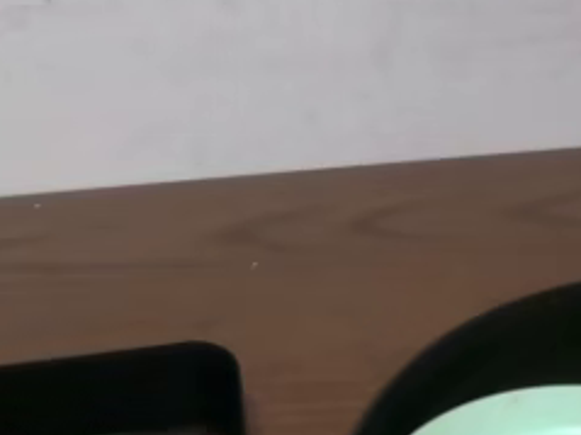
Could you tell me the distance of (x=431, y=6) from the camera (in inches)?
22.23

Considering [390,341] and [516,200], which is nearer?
[390,341]

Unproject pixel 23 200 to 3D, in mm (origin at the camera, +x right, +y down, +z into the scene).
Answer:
(-206, -12, 610)

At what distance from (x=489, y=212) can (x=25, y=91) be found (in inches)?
13.30

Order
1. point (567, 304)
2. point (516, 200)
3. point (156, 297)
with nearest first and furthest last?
point (567, 304)
point (156, 297)
point (516, 200)

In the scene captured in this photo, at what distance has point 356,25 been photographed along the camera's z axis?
0.568 meters

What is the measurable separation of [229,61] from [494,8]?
190 millimetres

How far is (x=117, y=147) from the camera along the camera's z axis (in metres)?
0.598

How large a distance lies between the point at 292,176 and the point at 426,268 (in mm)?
169

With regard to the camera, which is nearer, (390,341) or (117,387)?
(117,387)

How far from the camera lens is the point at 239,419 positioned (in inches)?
12.22

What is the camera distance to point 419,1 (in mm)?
562

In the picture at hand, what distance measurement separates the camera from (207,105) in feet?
1.930

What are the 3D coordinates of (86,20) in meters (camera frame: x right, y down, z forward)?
(-0.141, -0.134, 0.556)

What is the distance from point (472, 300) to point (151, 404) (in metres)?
0.189

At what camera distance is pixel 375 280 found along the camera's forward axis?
0.463 m

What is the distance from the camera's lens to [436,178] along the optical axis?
0.583m

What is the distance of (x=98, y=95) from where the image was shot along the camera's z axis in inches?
22.84

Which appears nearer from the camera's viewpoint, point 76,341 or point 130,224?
point 76,341

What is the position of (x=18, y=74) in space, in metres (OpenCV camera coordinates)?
(-0.193, -0.101, 0.570)

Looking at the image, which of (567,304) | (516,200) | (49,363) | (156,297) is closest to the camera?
(49,363)

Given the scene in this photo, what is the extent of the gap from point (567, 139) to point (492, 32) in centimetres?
10.8

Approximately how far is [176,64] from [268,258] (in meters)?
0.169
